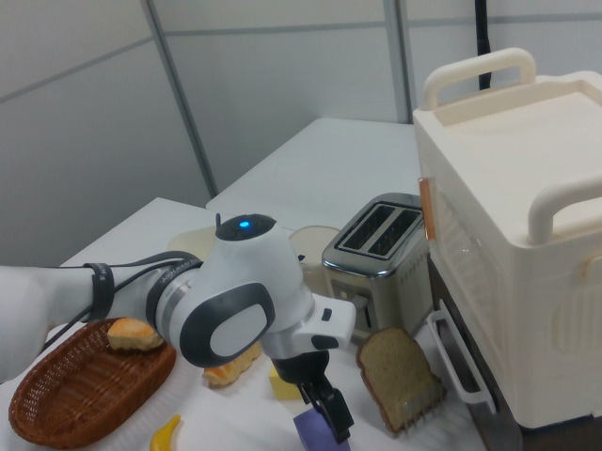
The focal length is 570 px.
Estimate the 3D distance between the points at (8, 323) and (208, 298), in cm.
19.6
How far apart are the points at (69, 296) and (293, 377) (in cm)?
29.1
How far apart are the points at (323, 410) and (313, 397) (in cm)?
2.0
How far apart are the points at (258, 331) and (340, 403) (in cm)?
17.6
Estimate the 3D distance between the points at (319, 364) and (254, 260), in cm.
19.0
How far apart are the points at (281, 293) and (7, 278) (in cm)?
28.2
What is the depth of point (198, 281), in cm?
62.1
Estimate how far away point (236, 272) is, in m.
0.62
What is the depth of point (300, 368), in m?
0.72
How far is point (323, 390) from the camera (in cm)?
73.7
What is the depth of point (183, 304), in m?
0.61
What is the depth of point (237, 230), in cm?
63.2
